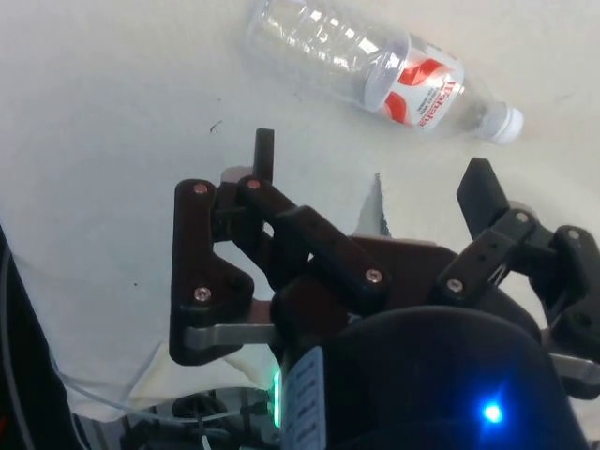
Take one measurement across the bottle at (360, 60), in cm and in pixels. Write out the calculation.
Actual size ≈ 23.2 cm
Opposite edges: (249, 21), (524, 118)
Size in pixels = √((524 − 249)² + (118 − 21)²) = 292 px
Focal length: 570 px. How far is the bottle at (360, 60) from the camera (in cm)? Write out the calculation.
Distance from the camera = focal length × actual size ÷ size in pixels = 570 × 23.2 ÷ 292 = 45.3 cm
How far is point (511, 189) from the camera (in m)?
0.543
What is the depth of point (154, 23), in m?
0.452
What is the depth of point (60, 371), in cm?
69.9
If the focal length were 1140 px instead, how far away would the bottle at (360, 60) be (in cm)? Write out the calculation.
Distance from the camera = focal length × actual size ÷ size in pixels = 1140 × 23.2 ÷ 292 = 90.6 cm
